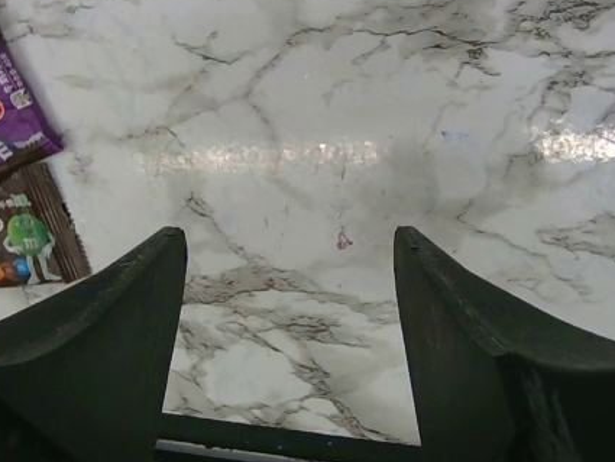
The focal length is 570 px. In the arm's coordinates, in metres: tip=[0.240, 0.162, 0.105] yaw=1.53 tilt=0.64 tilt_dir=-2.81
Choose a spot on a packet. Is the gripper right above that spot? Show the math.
Packet: at (3, 235)
Where the gripper would land: (354, 153)
Gap right in the picture ≈ -0.176 m
Gap up in the picture ≈ -0.049 m
Picture right, in the arm's axes = (cos(yaw), sin(yaw)) = (cos(1.53), sin(1.53)) = (0.041, 0.999)
Picture up, in the arm's axes = (-sin(yaw), cos(yaw)) = (-0.999, 0.041)
Move = gap right * picture right + gap up * picture up = -0.176 * (0.041, 0.999) + (-0.049) * (-0.999, 0.041) = (0.042, -0.178) m
New position = tip + move = (0.240, 0.162) + (0.042, -0.178) = (0.282, -0.016) m
Length of the move = sqrt(0.042^2 + (-0.178)^2) = 0.183 m
Lined up (within 0.02 m)? 0.183 >= 0.02, so no
